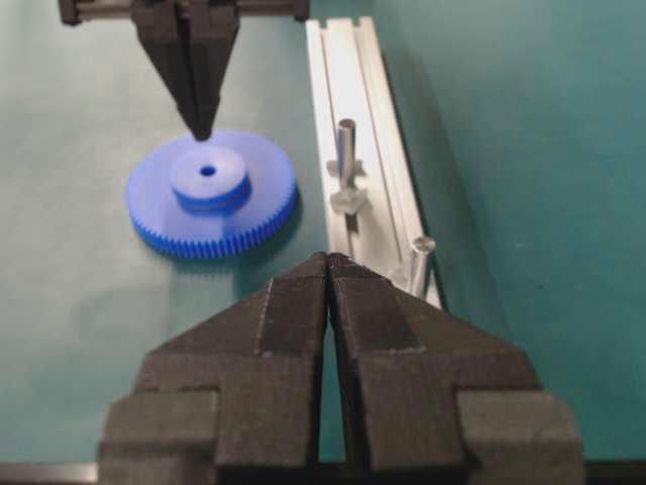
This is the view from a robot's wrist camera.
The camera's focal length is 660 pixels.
Q: Distance, pixel (552, 203) to pixel (54, 226)? (Unit: cm)
A: 35.3 centimeters
Q: Of pixel (530, 213) and pixel (87, 363), which is a longer way from the camera?
A: Pixel (530, 213)
Q: which one closer to camera, pixel (54, 226) or pixel (173, 426)?
A: Pixel (173, 426)
Q: please estimate depth for pixel (468, 244)
(Unit: cm)
A: 43.9 centimeters
Q: Distance of pixel (552, 203) from the lens? (Unit: cm)
A: 46.2 centimeters
Q: Camera-to-pixel (550, 139) range? (Unit: cm)
A: 50.8 centimeters
